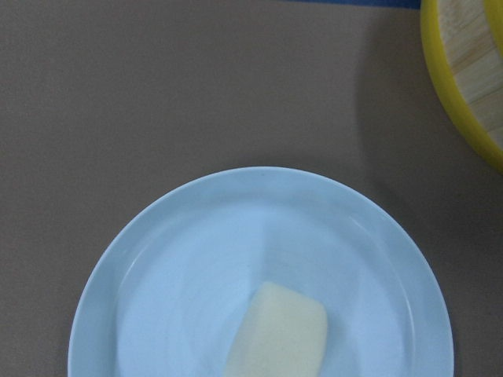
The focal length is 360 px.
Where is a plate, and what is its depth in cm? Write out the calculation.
Position in the image: (170, 288)
Edge pixels: (93, 272), (431, 272)
Apparent size = 431 − 93 = 338 px
Actual size ≈ 16.5 cm
Depth = focal length × actual size / apparent size = 360 × 16.5 / 338 = 17.6 cm
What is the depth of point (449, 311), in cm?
20.3
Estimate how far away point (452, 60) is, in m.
0.20
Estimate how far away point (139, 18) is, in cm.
21.2
